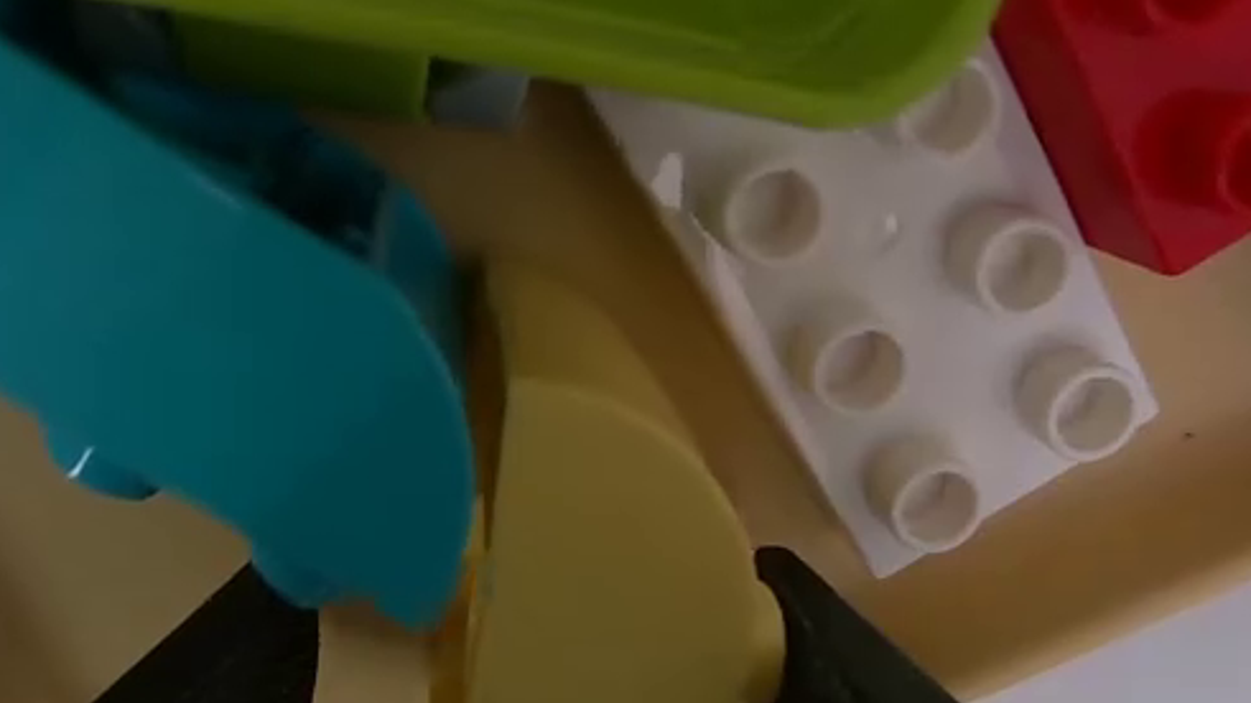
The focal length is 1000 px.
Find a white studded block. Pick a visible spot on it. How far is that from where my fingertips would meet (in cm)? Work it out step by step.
Where the fingertips would meet: pixel (523, 605), depth ≈ 9.5 cm
White studded block: pixel (893, 296), depth ≈ 8.8 cm
Ahead = object depth - fingertip depth = 8.8 - 9.5 = -0.7 cm
Right of the fingertips ≈ 3.3 cm
Down from the fingertips ≈ -3.0 cm
Distance = √(ahead² + right² + down²) = √((-0.7)² + 3.3² + (-3.0)²) = 4.5 cm
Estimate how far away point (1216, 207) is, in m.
0.076
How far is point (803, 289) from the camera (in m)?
0.087
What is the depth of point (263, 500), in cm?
6.8
